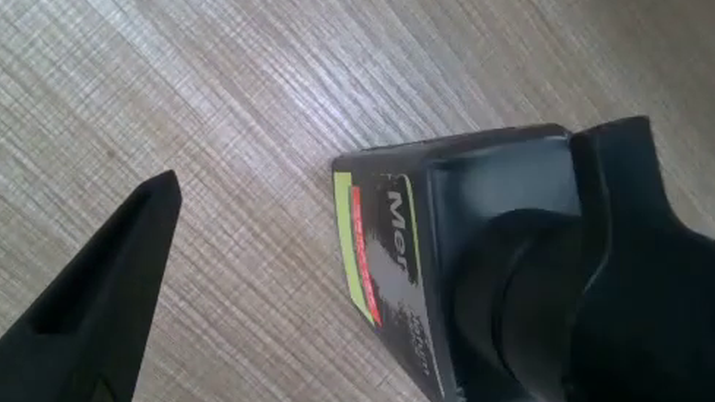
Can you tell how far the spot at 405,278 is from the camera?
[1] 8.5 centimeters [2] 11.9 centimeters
2

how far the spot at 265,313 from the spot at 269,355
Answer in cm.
1.6 centimeters

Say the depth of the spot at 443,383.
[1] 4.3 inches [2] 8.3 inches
1

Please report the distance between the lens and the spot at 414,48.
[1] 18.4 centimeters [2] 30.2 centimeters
1

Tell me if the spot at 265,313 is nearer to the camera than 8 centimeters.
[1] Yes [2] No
2

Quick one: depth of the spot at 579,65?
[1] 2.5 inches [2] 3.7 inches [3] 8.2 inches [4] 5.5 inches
3

